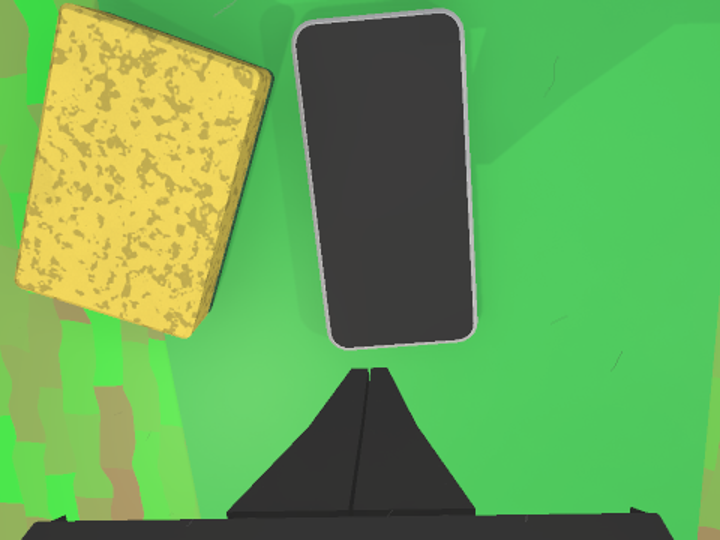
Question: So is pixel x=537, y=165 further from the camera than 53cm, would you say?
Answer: no

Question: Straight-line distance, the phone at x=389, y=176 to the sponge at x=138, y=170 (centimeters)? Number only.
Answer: 9.8

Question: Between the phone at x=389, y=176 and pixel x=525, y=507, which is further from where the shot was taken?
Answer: pixel x=525, y=507

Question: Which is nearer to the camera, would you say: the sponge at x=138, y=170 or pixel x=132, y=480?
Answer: sponge at x=138, y=170

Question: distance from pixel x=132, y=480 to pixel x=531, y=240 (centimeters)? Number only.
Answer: 23.3

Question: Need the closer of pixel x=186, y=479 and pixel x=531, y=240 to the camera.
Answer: pixel x=531, y=240

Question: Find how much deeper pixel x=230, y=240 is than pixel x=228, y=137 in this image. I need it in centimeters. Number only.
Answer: 4.4

